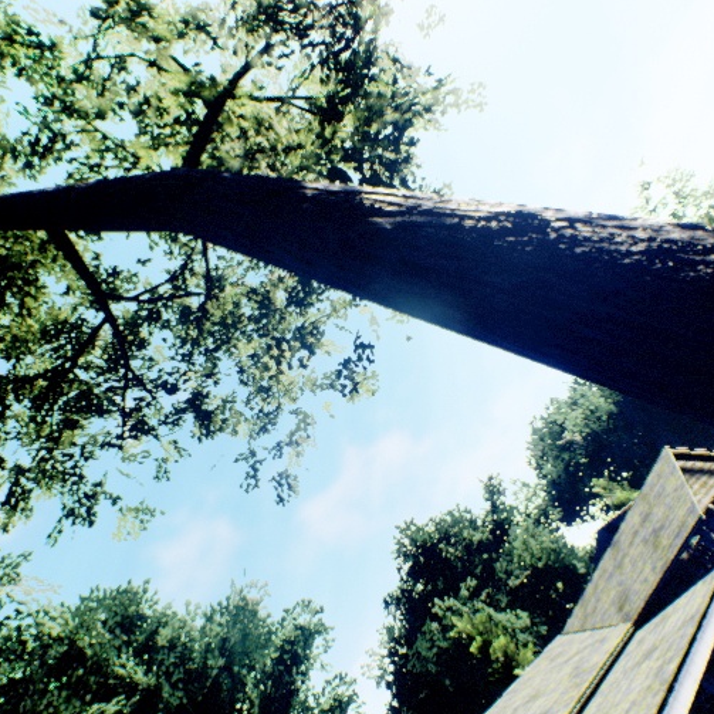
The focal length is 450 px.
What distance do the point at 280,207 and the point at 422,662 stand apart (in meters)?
51.6

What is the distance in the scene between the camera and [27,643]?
30.6m

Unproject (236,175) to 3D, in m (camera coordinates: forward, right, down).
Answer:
(3.27, -0.84, -1.26)

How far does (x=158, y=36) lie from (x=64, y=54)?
3443mm

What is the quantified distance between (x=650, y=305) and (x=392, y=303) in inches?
45.4

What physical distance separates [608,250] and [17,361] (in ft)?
49.0

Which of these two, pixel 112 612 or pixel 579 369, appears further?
pixel 112 612

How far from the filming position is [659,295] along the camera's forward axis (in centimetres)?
136

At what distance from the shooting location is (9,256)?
8687 millimetres

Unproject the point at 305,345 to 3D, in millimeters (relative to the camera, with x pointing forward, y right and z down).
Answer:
(8524, -946, -201)

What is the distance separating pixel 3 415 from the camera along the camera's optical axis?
1057 centimetres

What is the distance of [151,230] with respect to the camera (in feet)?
13.9

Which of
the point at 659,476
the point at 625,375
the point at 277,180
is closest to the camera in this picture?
the point at 625,375

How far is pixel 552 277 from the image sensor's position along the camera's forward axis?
1580 millimetres

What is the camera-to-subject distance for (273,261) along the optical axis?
2963 millimetres

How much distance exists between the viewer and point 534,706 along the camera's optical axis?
507 inches

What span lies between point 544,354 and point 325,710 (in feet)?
138

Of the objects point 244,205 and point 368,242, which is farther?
point 244,205

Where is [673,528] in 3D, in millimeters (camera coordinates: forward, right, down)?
(14082, 10167, 5513)

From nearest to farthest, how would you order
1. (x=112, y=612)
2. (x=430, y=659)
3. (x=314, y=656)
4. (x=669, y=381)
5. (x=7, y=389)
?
1. (x=669, y=381)
2. (x=7, y=389)
3. (x=112, y=612)
4. (x=314, y=656)
5. (x=430, y=659)

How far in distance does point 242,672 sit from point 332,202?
41.5m

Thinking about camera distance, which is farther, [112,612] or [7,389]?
[112,612]

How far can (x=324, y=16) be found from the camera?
725 cm
